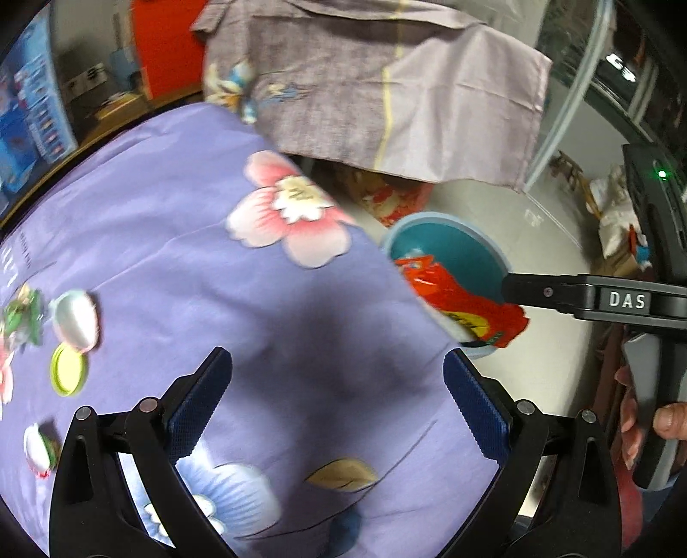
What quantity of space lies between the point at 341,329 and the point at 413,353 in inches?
2.47

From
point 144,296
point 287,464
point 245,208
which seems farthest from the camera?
point 245,208

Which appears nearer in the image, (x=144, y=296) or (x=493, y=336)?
(x=144, y=296)

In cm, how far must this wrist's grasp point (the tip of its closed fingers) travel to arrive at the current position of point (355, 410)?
8.2

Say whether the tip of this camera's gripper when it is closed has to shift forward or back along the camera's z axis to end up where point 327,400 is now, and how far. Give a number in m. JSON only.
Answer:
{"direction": "forward", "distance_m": 0.052}

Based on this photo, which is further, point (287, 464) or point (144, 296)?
point (144, 296)

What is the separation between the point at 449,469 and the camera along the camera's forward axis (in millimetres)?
157

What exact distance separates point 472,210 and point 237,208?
3.798ft

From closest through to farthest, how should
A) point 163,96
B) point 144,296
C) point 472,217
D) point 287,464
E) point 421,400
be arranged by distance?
point 287,464 < point 421,400 < point 144,296 < point 163,96 < point 472,217

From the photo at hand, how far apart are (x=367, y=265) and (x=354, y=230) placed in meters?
0.040

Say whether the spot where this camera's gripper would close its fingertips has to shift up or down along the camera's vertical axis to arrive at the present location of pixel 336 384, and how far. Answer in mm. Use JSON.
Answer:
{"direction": "down", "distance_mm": 45}

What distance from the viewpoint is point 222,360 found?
9.9cm

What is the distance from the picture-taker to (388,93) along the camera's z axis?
19.22 inches

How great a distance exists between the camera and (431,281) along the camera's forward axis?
40.6cm

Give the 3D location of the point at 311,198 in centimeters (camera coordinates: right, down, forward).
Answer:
(-2.5, -8.3, 26.3)

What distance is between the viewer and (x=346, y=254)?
244mm

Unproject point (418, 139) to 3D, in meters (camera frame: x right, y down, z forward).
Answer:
(0.189, -0.320, 0.525)

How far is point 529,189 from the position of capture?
4.420ft

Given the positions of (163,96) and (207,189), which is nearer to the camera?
(207,189)

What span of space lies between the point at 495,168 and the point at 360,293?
0.571 m

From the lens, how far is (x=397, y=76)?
46.3cm

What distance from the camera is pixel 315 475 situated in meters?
0.152

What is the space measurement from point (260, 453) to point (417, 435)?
0.392 ft

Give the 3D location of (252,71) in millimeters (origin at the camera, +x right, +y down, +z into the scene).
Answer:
(-207, -514, 481)

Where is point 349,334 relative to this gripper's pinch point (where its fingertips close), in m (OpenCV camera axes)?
(0.011, 0.010, 0.079)

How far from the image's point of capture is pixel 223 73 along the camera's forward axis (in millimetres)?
445

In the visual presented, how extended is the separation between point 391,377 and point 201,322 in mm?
163
